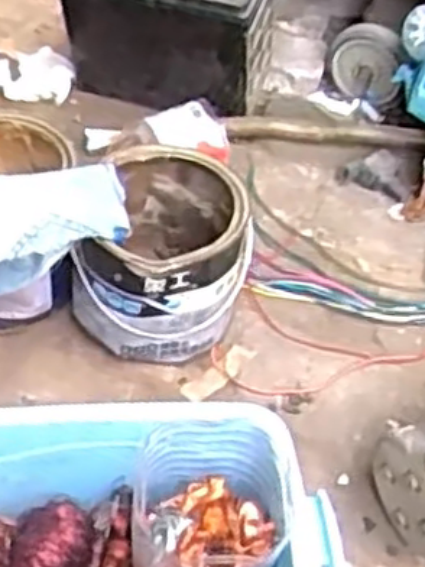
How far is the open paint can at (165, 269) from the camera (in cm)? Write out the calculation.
Edge pixels: (161, 145), (161, 364)
Physical span ≈ 20.2 cm
Span in pixels = 364 − 145 = 219 px
Focal length ≈ 940 px
Distance from the camera = focal length × physical span / span in pixels = 940 × 20.2 / 219 = 86.7 cm
